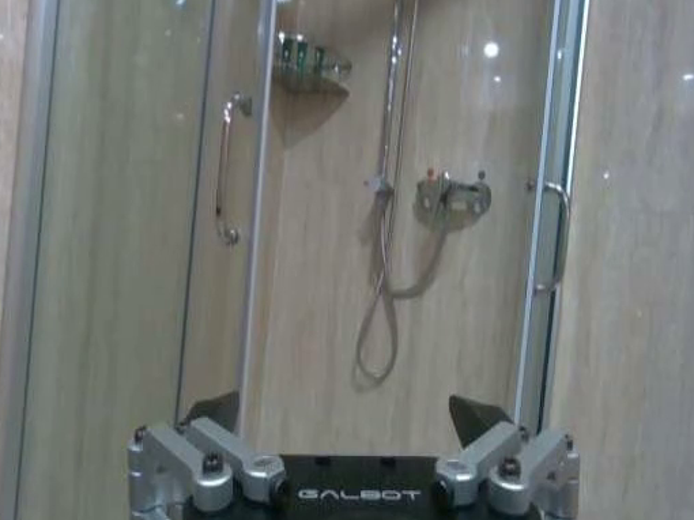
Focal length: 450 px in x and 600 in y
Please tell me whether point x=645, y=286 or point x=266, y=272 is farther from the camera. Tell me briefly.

Probably point x=266, y=272.

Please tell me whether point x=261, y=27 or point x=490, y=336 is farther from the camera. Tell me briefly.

Probably point x=490, y=336.

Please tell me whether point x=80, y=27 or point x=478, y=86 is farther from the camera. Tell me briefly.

Probably point x=478, y=86.

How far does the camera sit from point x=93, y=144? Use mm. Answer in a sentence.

It's 722 millimetres away.

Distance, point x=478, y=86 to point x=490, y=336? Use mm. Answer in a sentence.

I'd say 512 millimetres.

